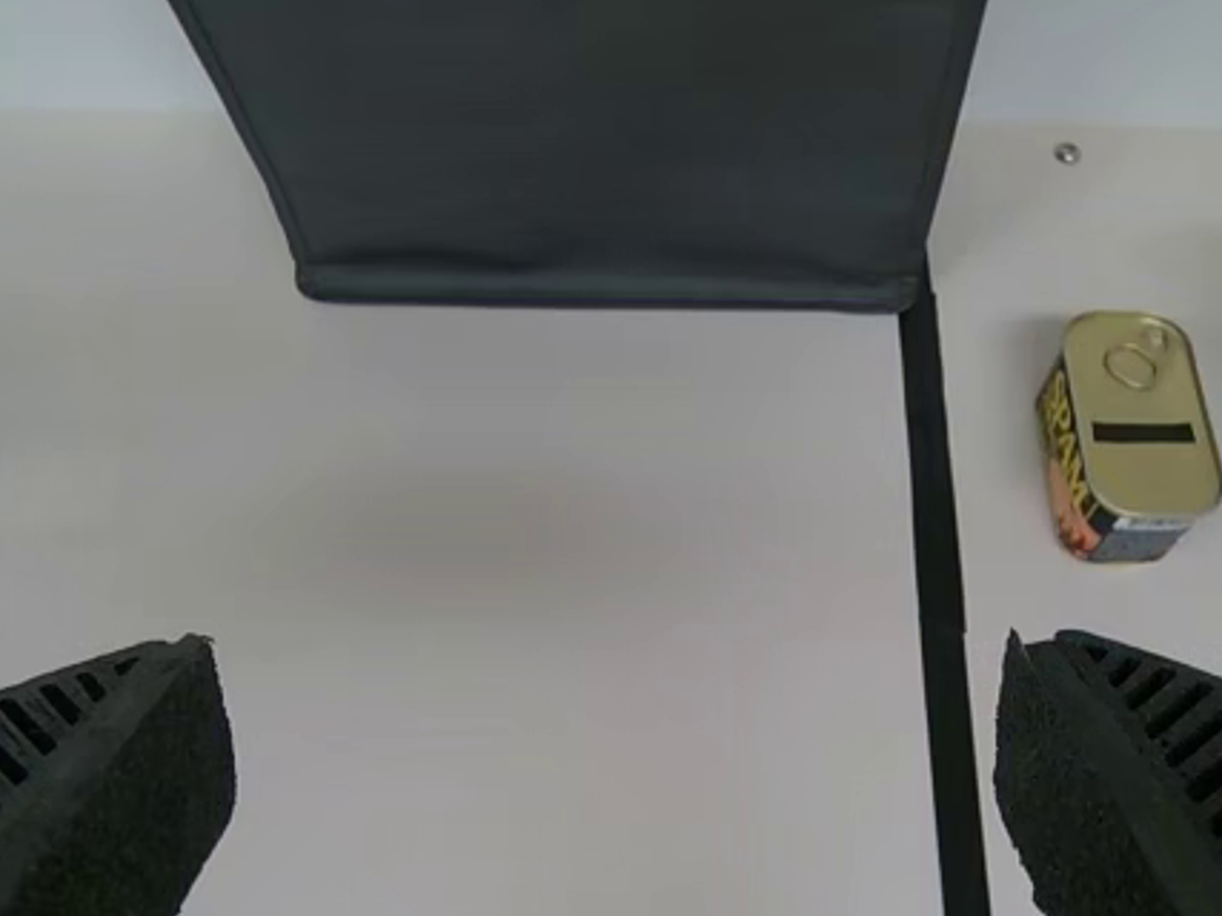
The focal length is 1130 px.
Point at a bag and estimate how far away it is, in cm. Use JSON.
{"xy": [510, 107], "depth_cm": 44.8}
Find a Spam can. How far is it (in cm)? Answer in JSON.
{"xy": [1128, 436], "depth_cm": 46.4}
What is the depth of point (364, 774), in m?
0.447
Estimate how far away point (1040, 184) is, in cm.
58.6
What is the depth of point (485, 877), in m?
0.430
